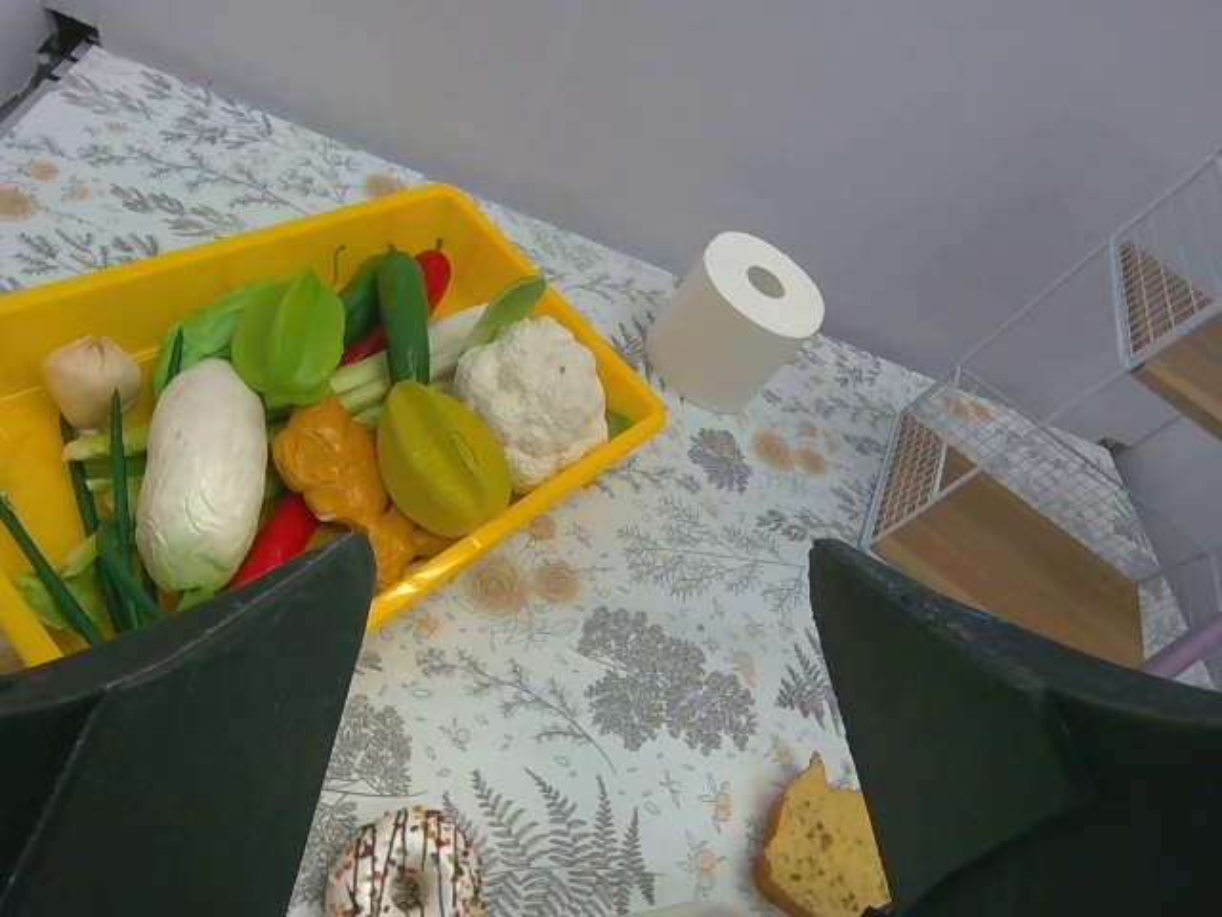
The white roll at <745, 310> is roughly 14.1 centimetres across.
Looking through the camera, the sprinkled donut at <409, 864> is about 33.7 centimetres away.
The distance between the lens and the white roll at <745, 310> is 55.4 centimetres.
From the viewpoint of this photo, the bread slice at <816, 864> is 42.2 centimetres away.
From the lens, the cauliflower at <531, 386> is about 44.6 centimetres away.
